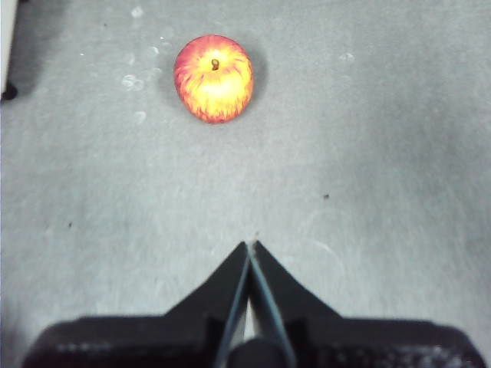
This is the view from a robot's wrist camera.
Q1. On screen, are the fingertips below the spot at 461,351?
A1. no

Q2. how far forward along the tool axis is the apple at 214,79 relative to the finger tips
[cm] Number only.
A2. 20.5

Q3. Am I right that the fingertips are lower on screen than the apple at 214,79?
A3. yes

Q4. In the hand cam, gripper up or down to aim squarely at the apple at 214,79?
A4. up

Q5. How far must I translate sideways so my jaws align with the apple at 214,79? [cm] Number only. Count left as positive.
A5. +3.3

